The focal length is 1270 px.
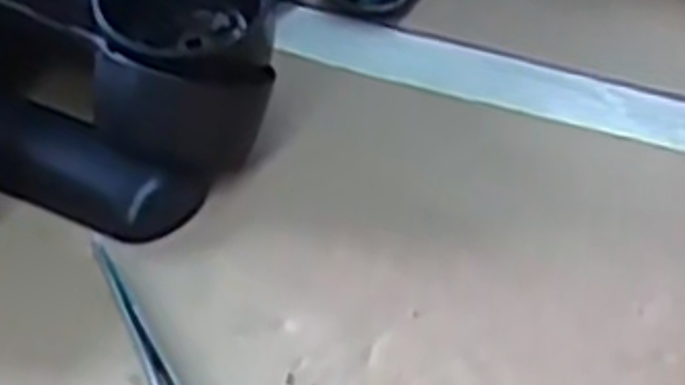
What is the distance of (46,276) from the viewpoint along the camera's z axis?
1.427 ft

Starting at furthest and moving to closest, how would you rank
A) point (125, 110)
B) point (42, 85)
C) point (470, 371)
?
point (42, 85) > point (125, 110) > point (470, 371)

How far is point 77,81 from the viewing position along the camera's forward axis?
0.493m

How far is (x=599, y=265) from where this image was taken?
0.434m

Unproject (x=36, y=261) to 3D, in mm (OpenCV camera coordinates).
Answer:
(-101, 23, 441)

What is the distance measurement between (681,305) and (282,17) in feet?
0.786

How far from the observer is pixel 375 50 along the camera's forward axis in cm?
54.7

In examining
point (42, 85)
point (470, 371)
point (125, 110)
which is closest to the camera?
point (470, 371)

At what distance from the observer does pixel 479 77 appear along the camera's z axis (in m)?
0.527

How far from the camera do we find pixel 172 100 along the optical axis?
45.1cm

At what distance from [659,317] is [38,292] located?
20.3 centimetres

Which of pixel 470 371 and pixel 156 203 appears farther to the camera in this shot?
pixel 156 203

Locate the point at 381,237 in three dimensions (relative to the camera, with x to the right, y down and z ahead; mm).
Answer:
(14, 16, 446)

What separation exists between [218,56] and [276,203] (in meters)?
0.055

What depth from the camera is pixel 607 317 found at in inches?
16.23

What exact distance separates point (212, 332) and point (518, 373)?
0.320 ft

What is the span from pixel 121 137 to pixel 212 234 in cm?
4.9

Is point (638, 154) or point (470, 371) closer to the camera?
point (470, 371)

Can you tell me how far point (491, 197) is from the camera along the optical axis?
46.5 centimetres

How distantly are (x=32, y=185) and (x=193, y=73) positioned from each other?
0.238 ft

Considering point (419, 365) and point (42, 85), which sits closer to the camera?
point (419, 365)

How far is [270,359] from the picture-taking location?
40.1cm

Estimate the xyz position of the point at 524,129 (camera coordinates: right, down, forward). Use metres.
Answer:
(0.073, -0.025, 0.503)
